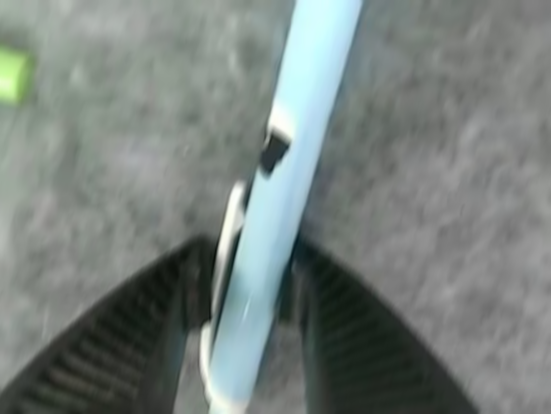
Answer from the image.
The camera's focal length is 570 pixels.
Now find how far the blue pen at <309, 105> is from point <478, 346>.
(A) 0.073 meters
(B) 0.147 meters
A
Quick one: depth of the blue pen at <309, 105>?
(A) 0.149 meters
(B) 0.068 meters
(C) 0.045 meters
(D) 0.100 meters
D
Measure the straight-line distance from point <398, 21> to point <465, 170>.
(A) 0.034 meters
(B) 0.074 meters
A
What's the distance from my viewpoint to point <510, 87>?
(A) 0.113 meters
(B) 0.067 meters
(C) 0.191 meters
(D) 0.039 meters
A
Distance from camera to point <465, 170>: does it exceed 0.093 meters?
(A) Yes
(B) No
A
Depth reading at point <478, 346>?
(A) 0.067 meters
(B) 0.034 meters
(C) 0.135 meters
C
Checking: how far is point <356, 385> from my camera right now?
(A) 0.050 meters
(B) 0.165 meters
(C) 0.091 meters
C
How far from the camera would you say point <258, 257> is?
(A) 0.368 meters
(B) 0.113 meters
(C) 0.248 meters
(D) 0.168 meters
B
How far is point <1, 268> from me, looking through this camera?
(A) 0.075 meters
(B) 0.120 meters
B
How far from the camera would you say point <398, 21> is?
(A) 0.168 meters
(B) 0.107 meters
B
